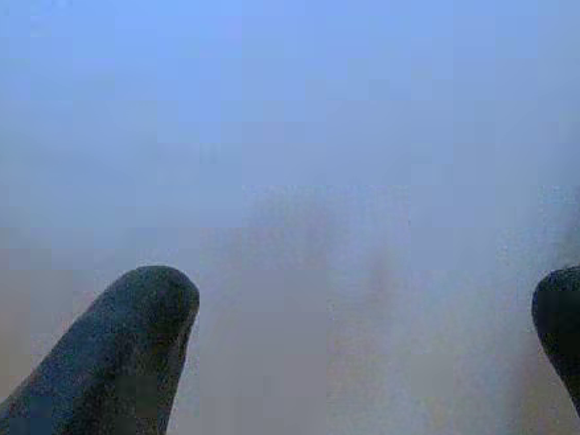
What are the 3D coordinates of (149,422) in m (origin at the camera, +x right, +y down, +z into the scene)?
(-0.021, 0.030, 0.079)

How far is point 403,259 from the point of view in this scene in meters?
0.312

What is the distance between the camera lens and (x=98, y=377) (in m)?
0.066

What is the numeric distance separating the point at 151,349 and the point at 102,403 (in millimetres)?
16

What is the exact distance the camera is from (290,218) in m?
0.305

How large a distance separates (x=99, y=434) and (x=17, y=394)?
11 mm

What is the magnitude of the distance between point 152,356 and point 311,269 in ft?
0.818

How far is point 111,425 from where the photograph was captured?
6.7 cm

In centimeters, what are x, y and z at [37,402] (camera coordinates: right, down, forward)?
(-2.9, 2.1, 6.2)

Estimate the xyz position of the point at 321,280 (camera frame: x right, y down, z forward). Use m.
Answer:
(0.020, 0.040, 0.332)

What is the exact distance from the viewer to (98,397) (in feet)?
0.210

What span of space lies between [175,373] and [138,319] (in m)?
0.018

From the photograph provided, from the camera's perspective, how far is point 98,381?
0.215 ft

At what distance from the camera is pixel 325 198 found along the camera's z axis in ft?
0.963

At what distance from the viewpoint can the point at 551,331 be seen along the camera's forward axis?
3.68 inches

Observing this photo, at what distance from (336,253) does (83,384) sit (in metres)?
0.258

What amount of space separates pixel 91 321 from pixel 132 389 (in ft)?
0.042

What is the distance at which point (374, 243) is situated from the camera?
309mm
